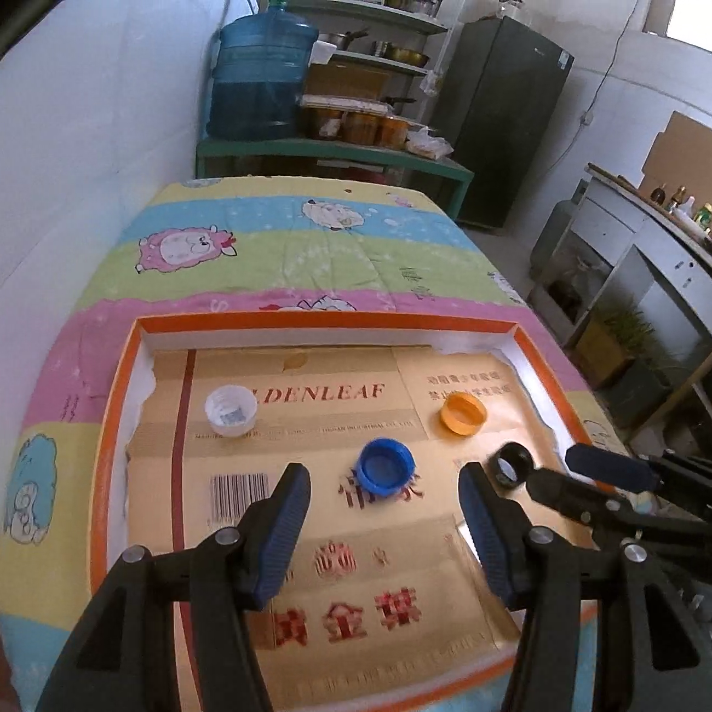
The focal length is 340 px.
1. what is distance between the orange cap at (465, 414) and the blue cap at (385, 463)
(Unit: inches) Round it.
3in or so.
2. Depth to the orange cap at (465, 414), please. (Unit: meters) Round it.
Its depth is about 0.22m.
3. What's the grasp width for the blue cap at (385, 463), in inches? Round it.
Approximately 1in.
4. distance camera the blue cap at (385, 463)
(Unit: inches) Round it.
The camera is 7in from the blue cap at (385, 463).
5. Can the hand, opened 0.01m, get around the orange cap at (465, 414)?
No.
